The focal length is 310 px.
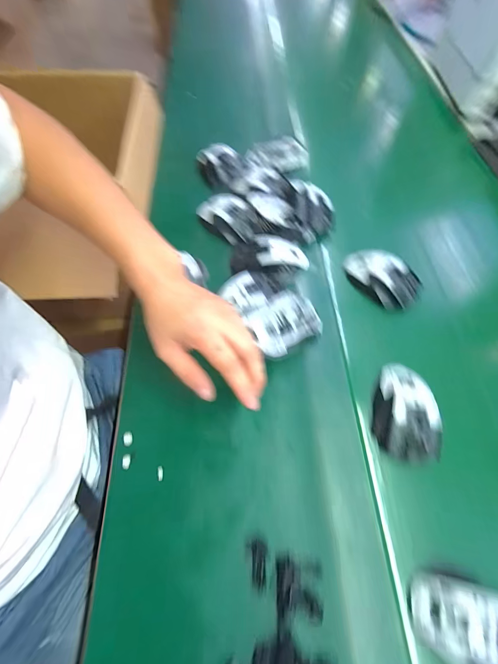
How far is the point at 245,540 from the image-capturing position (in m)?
0.327

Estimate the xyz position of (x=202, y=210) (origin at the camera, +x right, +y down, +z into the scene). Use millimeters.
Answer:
(-81, -212, 534)

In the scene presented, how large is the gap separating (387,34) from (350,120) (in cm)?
26.9

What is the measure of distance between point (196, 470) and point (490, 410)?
2.360 feet

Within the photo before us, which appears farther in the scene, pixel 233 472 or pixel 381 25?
pixel 381 25

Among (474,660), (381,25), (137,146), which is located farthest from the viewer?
(381,25)

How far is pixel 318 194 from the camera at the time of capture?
1.699 feet

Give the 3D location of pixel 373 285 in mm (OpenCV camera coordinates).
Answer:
(191, -72, 469)

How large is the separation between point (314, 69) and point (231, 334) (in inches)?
57.36

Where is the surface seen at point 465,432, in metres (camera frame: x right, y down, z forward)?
(0.524, 0.244, 0.744)

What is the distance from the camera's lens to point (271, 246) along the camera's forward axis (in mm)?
474

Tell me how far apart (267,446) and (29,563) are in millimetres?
295

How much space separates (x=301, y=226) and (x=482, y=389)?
61.1cm

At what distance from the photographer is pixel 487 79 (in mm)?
614

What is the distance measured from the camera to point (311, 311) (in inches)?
16.89

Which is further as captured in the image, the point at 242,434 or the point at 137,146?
the point at 137,146

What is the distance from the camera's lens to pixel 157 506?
0.344 m

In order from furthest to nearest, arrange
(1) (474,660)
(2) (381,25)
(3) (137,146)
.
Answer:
1. (2) (381,25)
2. (3) (137,146)
3. (1) (474,660)

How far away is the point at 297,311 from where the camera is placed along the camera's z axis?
43.5cm

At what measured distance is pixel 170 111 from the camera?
3.818ft

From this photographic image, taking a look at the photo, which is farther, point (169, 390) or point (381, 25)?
point (381, 25)

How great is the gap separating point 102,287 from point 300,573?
44.5 cm

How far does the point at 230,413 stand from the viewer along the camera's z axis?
390mm
